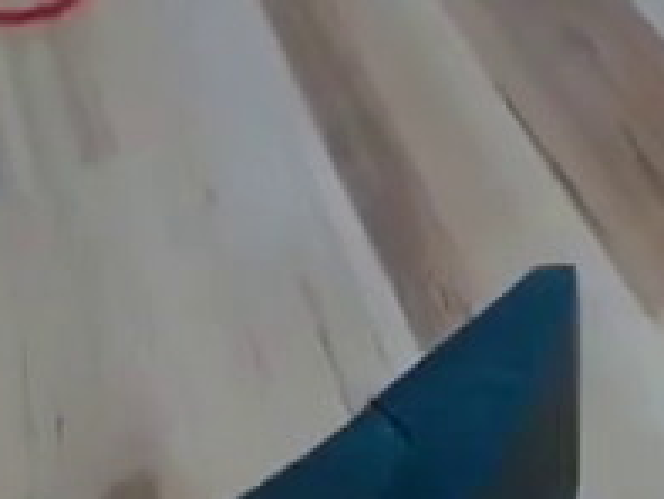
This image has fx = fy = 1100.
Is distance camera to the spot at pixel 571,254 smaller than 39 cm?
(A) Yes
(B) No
A
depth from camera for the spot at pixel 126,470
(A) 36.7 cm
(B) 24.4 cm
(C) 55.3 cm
B
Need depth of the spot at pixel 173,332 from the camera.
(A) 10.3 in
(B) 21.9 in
A
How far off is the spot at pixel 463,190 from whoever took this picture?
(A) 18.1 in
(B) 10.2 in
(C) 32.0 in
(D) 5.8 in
B
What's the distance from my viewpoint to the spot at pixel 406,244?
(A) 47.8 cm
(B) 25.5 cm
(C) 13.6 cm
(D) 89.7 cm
B
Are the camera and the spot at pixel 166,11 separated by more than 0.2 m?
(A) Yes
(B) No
A
